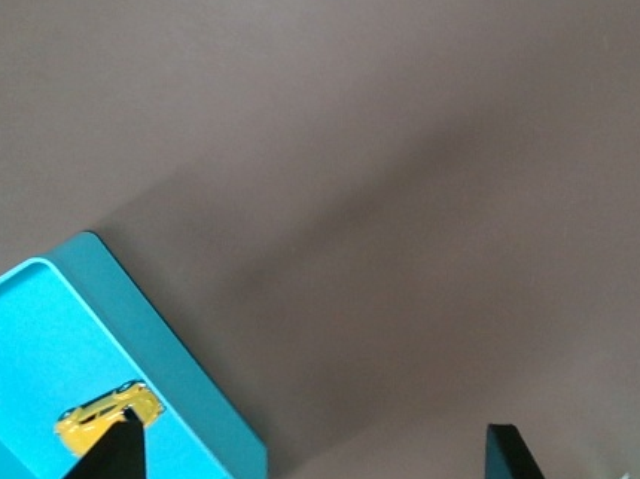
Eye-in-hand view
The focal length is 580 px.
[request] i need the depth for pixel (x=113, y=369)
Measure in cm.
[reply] Roughly 59.8 centimetres
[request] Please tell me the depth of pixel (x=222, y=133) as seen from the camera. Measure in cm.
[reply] Roughly 52.4 centimetres
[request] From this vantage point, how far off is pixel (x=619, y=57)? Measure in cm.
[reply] Roughly 50.4 centimetres
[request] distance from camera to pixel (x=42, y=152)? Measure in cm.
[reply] Roughly 52.8 centimetres
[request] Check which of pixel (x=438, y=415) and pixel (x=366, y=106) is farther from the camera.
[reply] Pixel (x=438, y=415)
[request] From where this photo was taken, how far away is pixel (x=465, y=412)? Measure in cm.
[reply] Roughly 62.5 centimetres
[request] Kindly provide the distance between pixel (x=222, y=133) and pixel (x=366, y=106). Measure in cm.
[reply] Roughly 13.3 centimetres
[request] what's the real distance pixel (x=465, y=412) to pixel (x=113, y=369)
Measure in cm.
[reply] Roughly 37.0 centimetres
